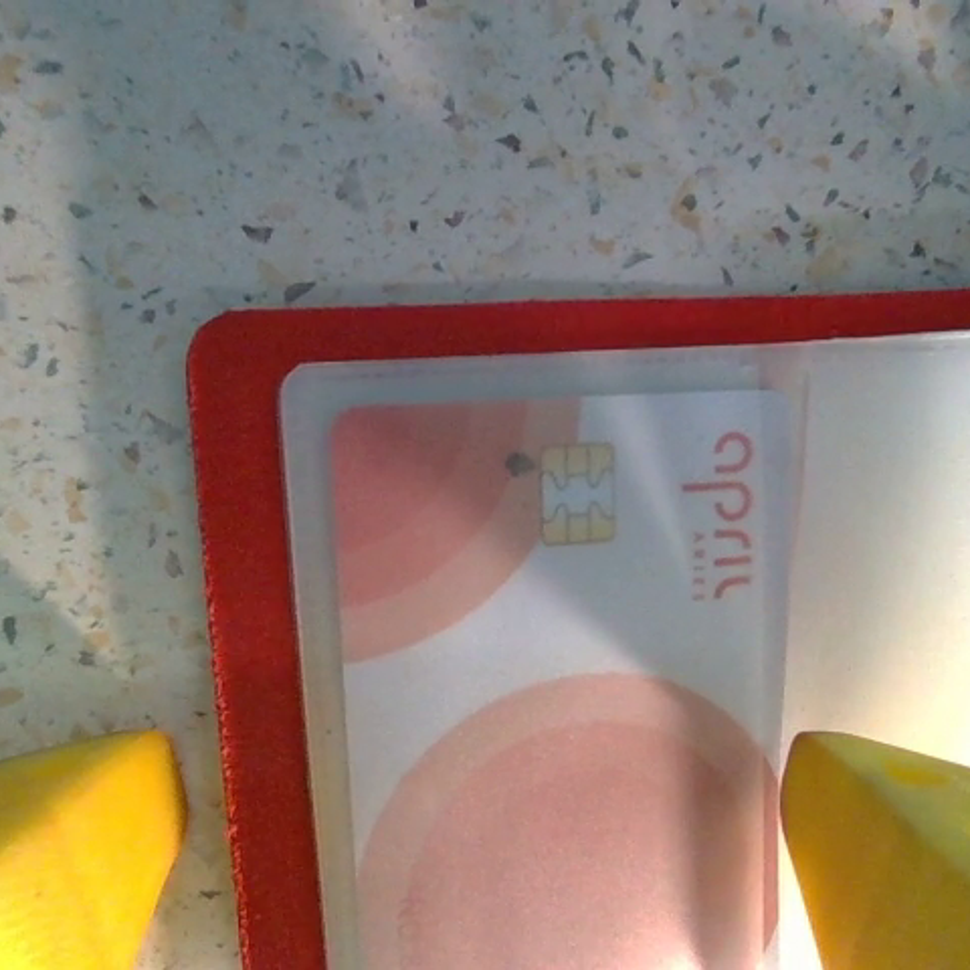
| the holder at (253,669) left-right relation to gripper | left |
